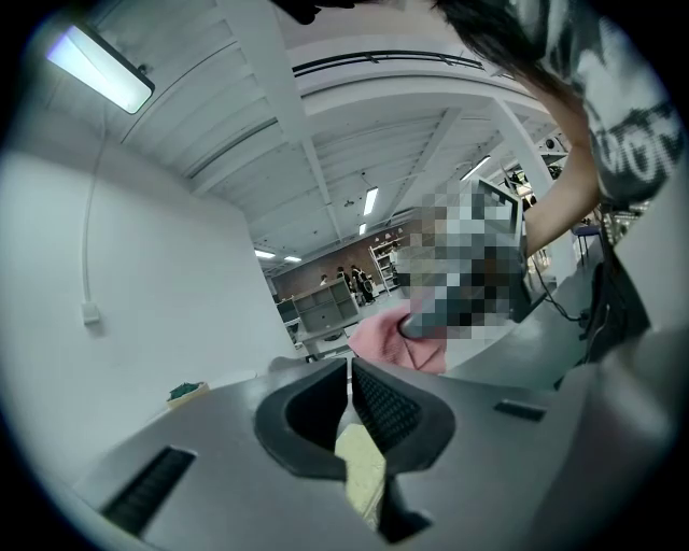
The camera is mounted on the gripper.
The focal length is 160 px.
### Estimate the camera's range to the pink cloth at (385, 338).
~0.5 ft

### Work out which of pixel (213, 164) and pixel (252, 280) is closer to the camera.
pixel (213, 164)

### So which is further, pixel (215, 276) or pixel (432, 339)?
pixel (215, 276)

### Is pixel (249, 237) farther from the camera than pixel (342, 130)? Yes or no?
yes

